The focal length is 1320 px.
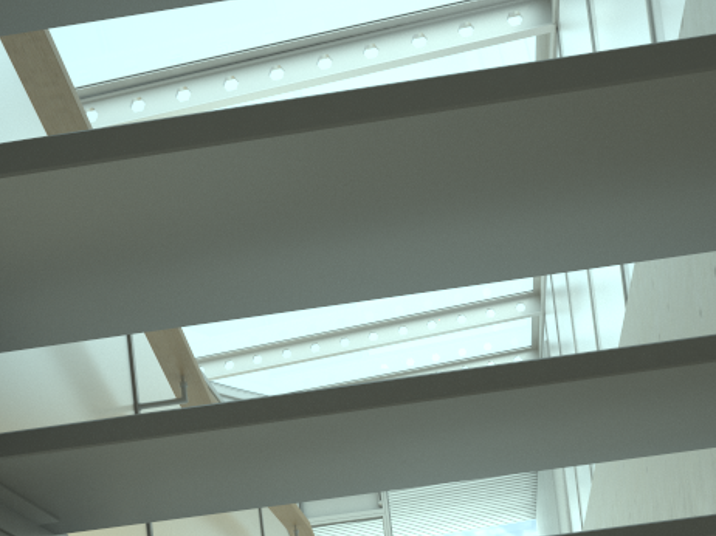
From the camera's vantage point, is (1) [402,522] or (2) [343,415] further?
(1) [402,522]

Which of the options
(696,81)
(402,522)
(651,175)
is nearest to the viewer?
(696,81)

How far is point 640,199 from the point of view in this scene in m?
1.79

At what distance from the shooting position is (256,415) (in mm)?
1964

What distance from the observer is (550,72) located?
5.10 feet

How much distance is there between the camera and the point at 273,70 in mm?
9311

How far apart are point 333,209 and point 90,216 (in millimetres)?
291

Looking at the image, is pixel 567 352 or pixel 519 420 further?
pixel 567 352

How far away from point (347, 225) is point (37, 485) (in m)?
0.72

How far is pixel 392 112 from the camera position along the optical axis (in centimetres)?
156

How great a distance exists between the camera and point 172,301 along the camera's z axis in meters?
1.94

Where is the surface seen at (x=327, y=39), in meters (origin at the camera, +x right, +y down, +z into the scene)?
(-0.17, -1.32, 9.11)

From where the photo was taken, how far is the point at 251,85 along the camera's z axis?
913 cm

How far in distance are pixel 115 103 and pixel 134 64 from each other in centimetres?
31

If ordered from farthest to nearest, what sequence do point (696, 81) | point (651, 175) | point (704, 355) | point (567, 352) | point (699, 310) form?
point (567, 352) > point (699, 310) > point (704, 355) > point (651, 175) > point (696, 81)

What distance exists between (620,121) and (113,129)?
562 mm

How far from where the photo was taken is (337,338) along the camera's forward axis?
13.9 m

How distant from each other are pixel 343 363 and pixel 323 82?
6.09m

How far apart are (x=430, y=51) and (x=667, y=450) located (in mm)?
6878

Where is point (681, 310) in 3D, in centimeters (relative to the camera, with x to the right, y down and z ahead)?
(109, 13, 463)

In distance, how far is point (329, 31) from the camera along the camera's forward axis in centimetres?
906

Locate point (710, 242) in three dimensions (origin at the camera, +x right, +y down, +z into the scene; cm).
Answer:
(49, -4, 194)

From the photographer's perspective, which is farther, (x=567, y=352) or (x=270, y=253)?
(x=567, y=352)
